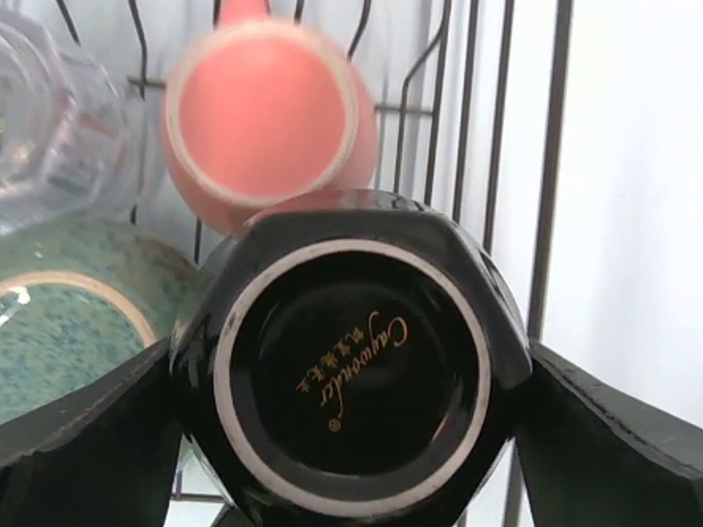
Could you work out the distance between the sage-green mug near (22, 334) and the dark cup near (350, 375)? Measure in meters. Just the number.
0.139

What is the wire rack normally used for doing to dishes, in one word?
Drying

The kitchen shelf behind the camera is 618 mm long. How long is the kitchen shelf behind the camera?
The kitchen shelf behind the camera is 618 mm long.

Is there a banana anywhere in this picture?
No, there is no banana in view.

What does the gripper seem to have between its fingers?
It has a shiny black cup between its fingers.

